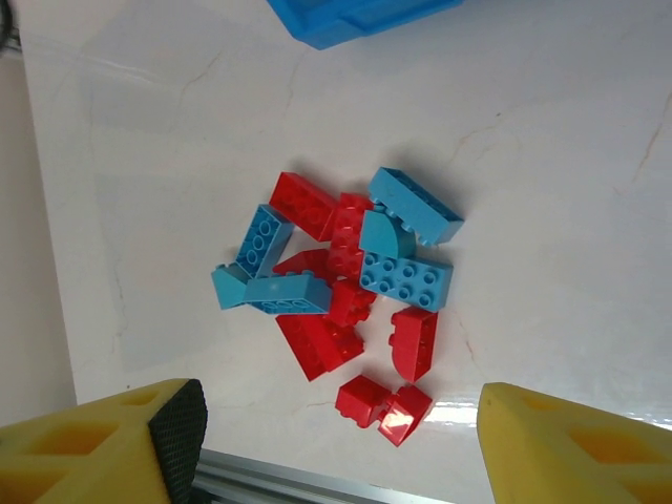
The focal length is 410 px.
<question>Could you check which is nearer to the camera, the loose legos seen at (x=341, y=284) or point (x=61, y=69)?
A. point (x=61, y=69)
B. the loose legos seen at (x=341, y=284)</question>
<answer>B</answer>
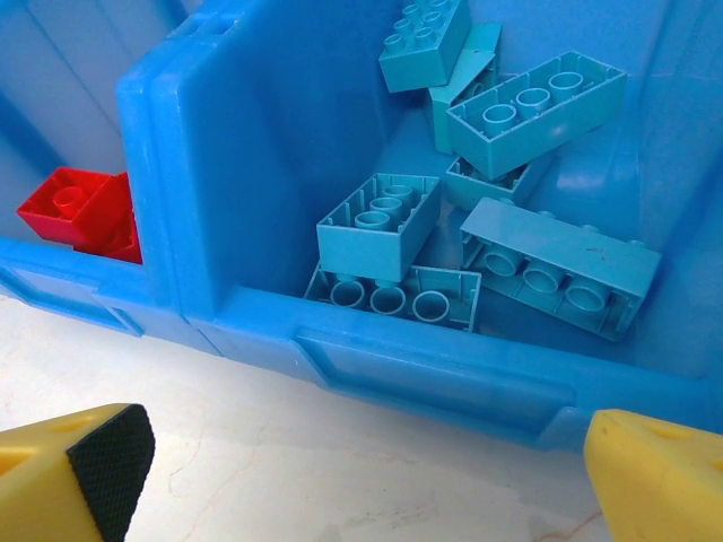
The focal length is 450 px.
<question>Could you check which is nearer to the camera, the central divider seen at (x=170, y=169) or point (x=685, y=94)?
A. the central divider seen at (x=170, y=169)
B. point (x=685, y=94)</question>
<answer>A</answer>
